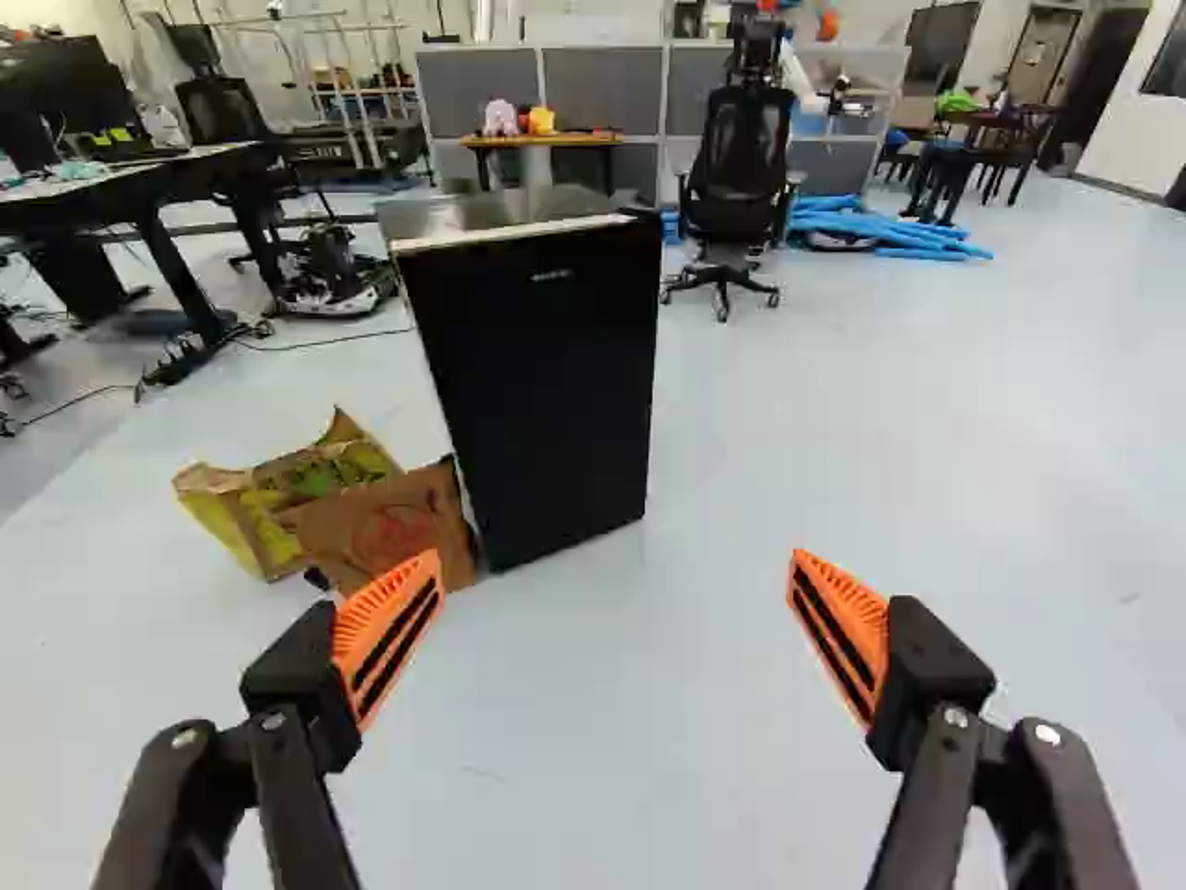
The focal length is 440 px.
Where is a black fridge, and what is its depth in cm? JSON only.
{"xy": [538, 399], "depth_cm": 86.8}
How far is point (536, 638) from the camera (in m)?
1.008
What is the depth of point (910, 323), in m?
2.267
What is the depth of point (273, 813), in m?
0.085
